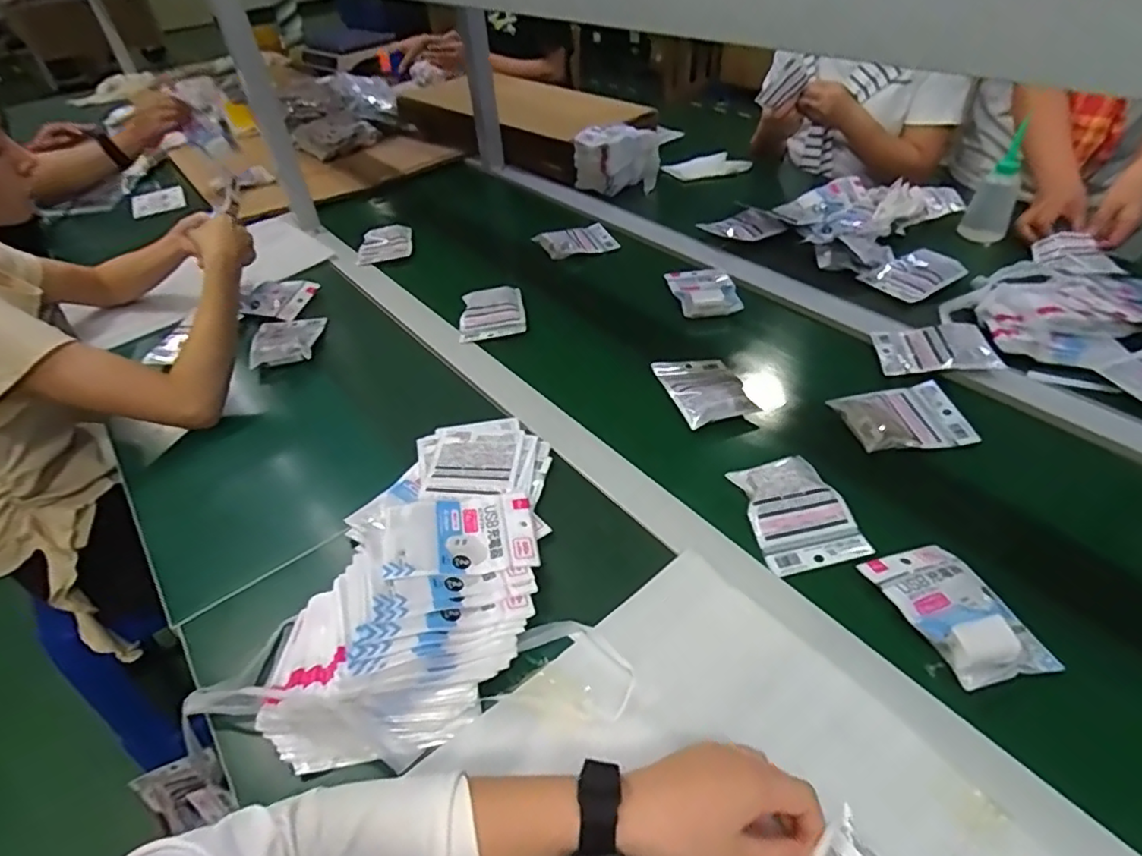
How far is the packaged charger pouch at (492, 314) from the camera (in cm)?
92.5
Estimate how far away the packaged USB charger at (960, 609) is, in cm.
52.1
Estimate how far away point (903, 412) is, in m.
0.689
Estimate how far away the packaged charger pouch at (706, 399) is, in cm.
76.1
